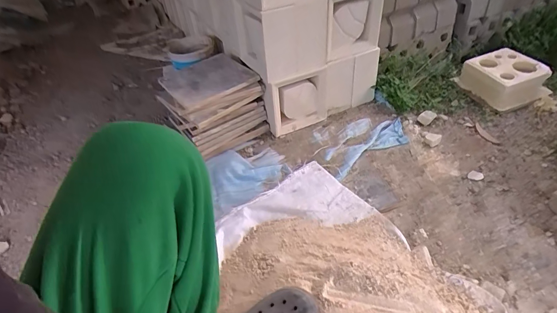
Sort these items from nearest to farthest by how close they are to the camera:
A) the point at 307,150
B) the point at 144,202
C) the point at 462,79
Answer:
the point at 144,202
the point at 307,150
the point at 462,79

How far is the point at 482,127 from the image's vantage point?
1107 millimetres

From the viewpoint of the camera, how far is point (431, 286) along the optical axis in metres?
0.646

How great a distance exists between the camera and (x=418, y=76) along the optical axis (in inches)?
50.74

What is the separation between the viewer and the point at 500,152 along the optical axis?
100.1 cm

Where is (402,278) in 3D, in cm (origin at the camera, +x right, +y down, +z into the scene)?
(23.8, 23.5, 64.6)

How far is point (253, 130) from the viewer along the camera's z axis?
3.558ft

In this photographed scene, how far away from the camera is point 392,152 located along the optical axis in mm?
1038

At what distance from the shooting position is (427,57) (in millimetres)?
1297

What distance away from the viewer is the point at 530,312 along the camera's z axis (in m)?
0.634

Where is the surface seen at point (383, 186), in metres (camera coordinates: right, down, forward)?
(0.289, 0.083, 0.929)

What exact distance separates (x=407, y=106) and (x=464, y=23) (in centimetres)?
47.5

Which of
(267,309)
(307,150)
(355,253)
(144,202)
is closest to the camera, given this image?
(144,202)

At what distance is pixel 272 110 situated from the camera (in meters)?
1.062

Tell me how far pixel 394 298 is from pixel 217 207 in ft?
1.599

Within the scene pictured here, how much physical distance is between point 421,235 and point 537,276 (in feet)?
0.756

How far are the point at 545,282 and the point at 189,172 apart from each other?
0.763 m

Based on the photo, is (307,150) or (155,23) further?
(155,23)

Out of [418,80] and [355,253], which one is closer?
[355,253]

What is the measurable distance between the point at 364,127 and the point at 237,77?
1.476ft

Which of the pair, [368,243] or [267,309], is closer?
[267,309]

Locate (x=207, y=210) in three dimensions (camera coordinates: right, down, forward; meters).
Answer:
(-0.080, 0.061, 0.378)

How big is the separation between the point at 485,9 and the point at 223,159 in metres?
1.180
